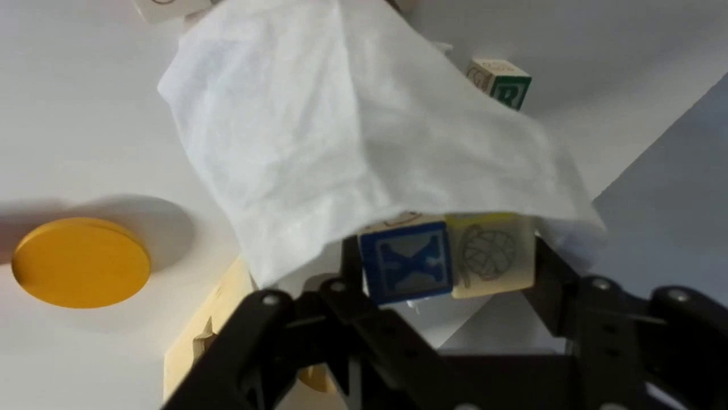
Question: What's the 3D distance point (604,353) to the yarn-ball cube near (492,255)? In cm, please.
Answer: 6.1 cm

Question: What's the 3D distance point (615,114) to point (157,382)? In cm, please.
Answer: 47.4 cm

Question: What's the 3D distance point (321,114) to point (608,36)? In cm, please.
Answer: 26.6 cm

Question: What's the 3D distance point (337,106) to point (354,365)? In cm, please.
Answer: 8.5 cm

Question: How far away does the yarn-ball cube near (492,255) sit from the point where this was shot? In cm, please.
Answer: 14.6 cm

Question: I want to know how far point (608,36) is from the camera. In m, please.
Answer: 0.304 m

